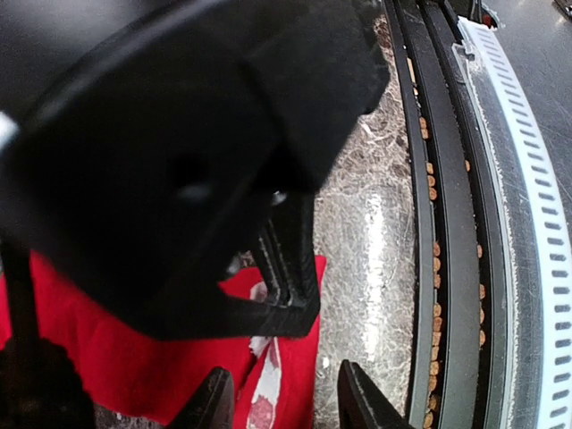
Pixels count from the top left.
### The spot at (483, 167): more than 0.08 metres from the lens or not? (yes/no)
yes

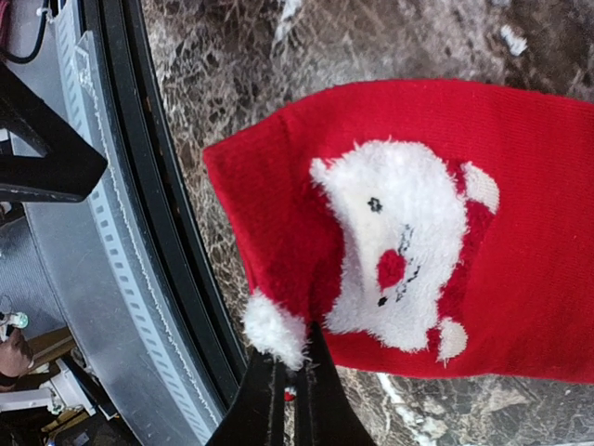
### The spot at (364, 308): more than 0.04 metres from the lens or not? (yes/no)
yes

